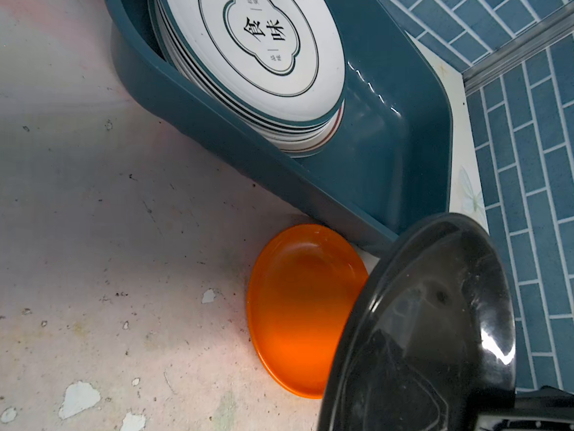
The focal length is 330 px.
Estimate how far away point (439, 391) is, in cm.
14.1
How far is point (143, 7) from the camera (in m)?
0.244
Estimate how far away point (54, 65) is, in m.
0.224
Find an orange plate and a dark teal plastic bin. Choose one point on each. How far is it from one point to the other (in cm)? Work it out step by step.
Orange plate: at (311, 274), depth ≈ 32.2 cm
Dark teal plastic bin: at (376, 180), depth ≈ 41.3 cm
Difference in the image plane ≈ 13.3 cm
Depth difference = 41.3 - 32.2 = 9.1 cm
Straight-line distance = sqrt(difference in the image plane^2 + depth difference^2) = sqrt(13.3^2 + 9.1^2) = 16.1 cm
